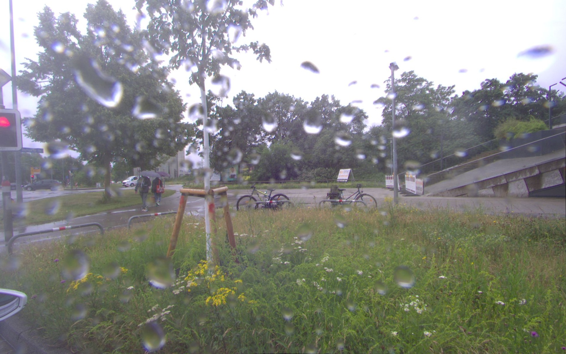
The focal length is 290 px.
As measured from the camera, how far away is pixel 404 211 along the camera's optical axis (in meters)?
7.81

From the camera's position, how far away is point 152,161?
29.7 m

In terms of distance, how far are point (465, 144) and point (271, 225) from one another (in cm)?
3635

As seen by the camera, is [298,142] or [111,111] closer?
[111,111]

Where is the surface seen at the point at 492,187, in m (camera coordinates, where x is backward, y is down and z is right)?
(-13.56, 0.23, 9.78)

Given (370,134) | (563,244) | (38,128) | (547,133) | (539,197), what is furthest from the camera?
(370,134)

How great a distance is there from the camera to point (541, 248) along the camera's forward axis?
14.5 ft

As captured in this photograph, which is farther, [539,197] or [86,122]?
[86,122]

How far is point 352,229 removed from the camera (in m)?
5.70

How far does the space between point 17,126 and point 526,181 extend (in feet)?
60.1

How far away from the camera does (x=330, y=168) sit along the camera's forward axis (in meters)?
41.8

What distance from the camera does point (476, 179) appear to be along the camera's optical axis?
46.9ft

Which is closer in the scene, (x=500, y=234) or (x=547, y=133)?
(x=500, y=234)

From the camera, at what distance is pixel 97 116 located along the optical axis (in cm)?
1448

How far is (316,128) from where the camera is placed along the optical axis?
168 ft

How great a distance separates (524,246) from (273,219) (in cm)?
481

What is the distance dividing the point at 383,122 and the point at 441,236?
4197 centimetres

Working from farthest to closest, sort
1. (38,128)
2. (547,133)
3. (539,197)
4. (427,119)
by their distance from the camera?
(427,119) → (38,128) → (547,133) → (539,197)

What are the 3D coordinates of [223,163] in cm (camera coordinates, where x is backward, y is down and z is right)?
(-4856, -310, -1013)

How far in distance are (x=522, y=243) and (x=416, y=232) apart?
1598mm

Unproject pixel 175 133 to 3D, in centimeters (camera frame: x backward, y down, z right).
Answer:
(-2581, -417, -965)

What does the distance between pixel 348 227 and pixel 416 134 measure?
36.8m

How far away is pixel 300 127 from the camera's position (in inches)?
2151
